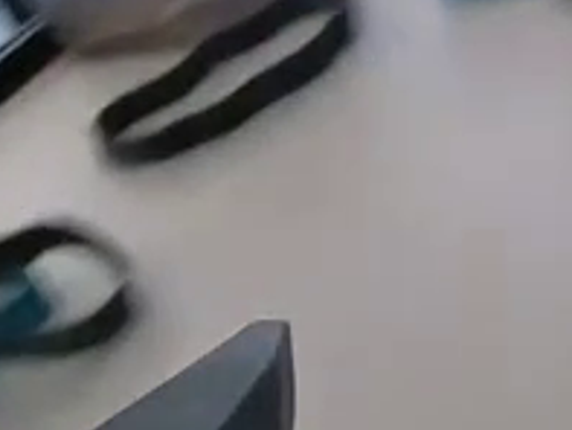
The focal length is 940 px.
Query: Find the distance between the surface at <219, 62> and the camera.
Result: 47.7cm
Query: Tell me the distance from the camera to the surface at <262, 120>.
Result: 41.3cm
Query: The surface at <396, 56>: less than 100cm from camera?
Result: Yep
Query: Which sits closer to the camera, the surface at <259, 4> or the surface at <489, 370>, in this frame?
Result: The surface at <489, 370>
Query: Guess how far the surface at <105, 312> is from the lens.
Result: 32.0cm
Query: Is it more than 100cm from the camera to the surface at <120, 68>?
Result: Nope
